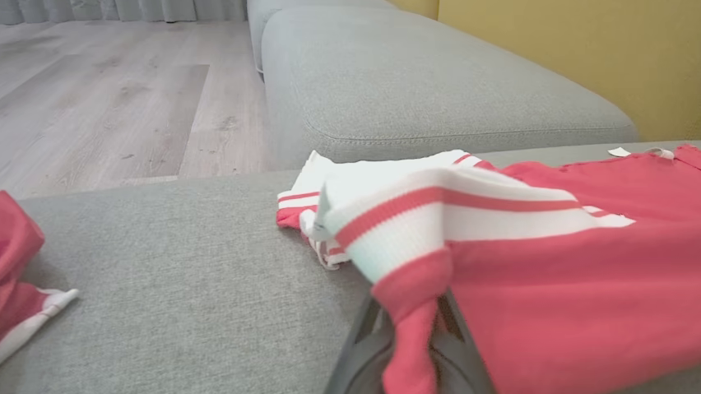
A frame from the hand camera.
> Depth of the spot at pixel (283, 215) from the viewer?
256 mm
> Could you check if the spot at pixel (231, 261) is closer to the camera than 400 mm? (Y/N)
Y
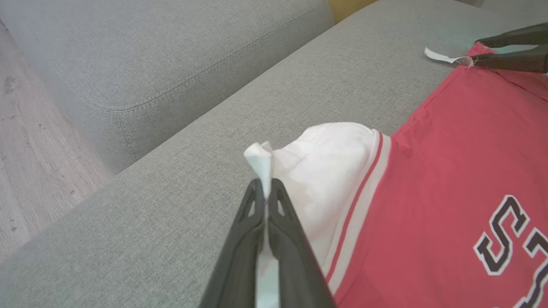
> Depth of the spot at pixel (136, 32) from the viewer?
385 mm
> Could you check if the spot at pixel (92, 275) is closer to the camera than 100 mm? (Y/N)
N
